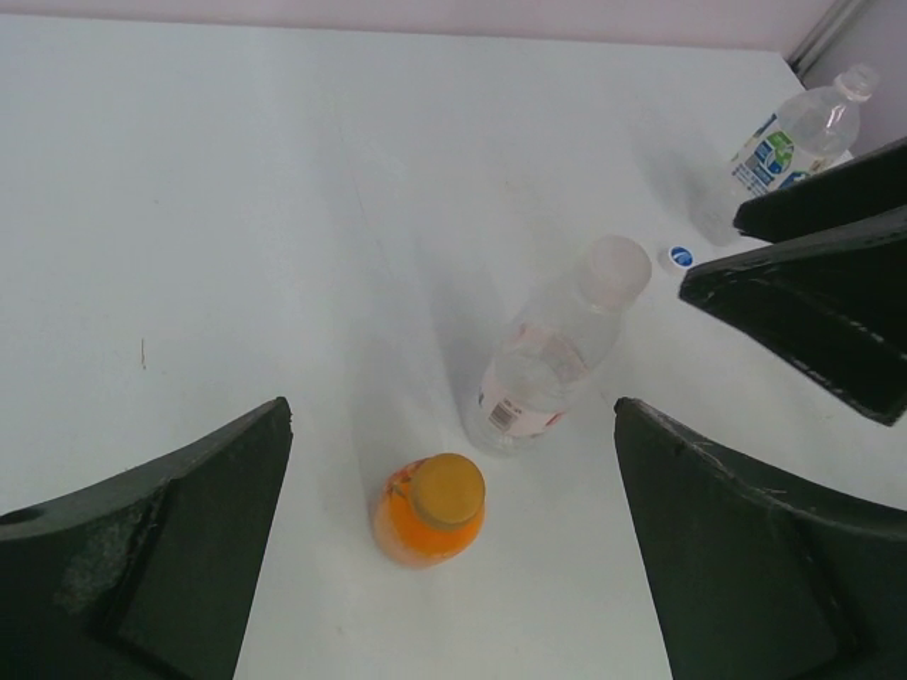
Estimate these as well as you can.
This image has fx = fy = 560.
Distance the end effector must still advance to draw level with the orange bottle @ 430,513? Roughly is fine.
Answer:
The orange bottle @ 430,513 is 36 mm ahead.
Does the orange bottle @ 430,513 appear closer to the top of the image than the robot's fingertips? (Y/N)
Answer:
N.
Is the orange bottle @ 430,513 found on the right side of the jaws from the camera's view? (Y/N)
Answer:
N.
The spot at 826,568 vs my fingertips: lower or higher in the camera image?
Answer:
In the camera image, the spot at 826,568 appears lower than the fingertips.
